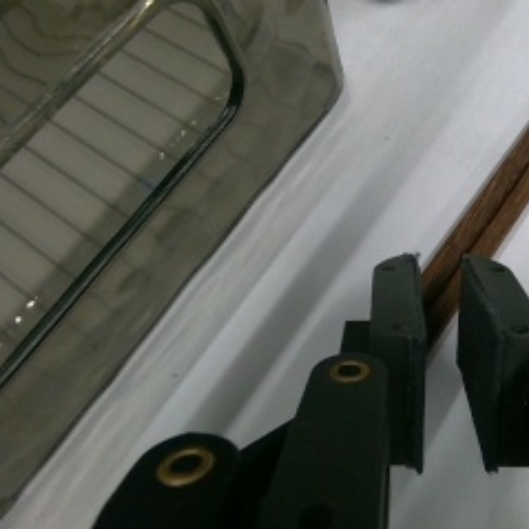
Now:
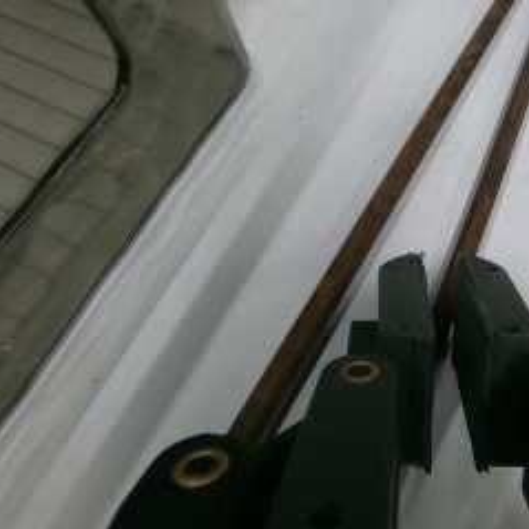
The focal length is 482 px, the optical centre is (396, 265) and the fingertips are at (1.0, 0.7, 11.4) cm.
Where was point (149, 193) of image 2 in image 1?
[240, 201]
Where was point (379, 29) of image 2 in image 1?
[474, 55]
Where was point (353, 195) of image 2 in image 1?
[434, 222]
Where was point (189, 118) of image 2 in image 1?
[284, 131]
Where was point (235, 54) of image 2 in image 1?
[332, 70]
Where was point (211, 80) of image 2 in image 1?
[308, 95]
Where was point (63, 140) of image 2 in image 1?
[180, 152]
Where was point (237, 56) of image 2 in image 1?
[334, 72]
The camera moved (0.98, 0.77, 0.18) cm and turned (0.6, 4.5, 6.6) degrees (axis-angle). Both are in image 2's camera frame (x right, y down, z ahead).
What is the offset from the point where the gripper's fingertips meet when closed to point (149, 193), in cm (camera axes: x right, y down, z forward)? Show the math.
Same point in image 1: (240, 201)
Lens distortion: small
Without the rotation = (240, 201) rotated by (-0.6, -4.5, -6.6) degrees = (191, 225)
Disparity in x = 191 − 149 = 42 px
Pixels from centre = 191 − 396 = -205 px
Depth = (focal length × move right − pixels from centre × move ahead) / disparity = (482 × 0.98 − (-205) × 0.18) / 42 = (472.36 − (-36.9)) / 42 = 509.26 / 42 = 12.1 cm
Right of the camera = (x − centre x) × depth / focal length = (149 − 396) × 12.1 / 482 = -6.2 cm
Down from the camera = (y − centre y) × depth / focal length = (193 − 265) × 12.1 / 482 = -1.8 cm
Offset = (right, down, depth) − fingertips = (-6.2, -1.8, 12.1) − (1.0, 0.7, 11.4) = (-7.2, -2.5, 0.7) cm
Is that point where the fingertips would close? no
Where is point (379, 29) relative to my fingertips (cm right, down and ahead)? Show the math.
Same point in image 1: (474, 55)
Lens distortion: small
Without the rotation = (474, 55) rotated by (-0.6, -4.5, -6.6) degrees = (411, 57)
Disparity in x = 411 − 379 = 32 px
Pixels from centre = 411 − 396 = 15 px
Depth = (focal length × move right − pixels from centre × move ahead) / disparity = (482 × 0.98 − 15 × 0.18) / 32 = (472.36 − 2.7) / 32 = 469.66 / 32 = 14.7 cm
Right of the camera = (x − centre x) × depth / focal length = (379 − 396) × 14.7 / 482 = -0.5 cm
Down from the camera = (y − centre y) × depth / focal length = (29 − 265) × 14.7 / 482 = -7.2 cm
Offset = (right, down, depth) − fingertips = (-0.5, -7.2, 14.7) − (1.0, 0.7, 11.4) = (-1.5, -7.9, 3.3) cm
Is that point where the fingertips would close? no
